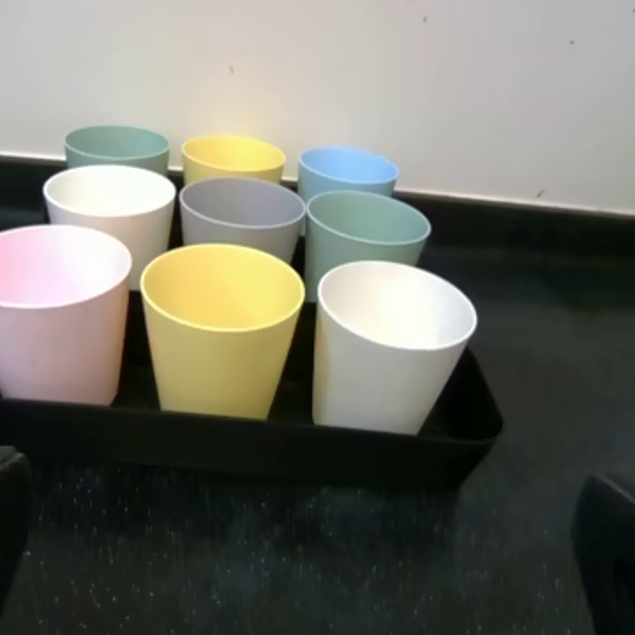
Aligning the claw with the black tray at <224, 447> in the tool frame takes 3 cm left and 10 cm down.
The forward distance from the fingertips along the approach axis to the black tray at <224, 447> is 14 cm.
